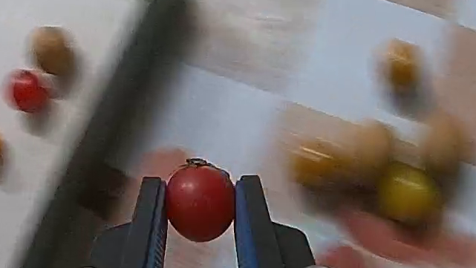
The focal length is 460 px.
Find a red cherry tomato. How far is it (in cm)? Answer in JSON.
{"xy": [198, 208], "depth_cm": 11.3}
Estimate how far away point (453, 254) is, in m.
0.163
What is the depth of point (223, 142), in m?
0.211
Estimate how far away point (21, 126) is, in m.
0.243
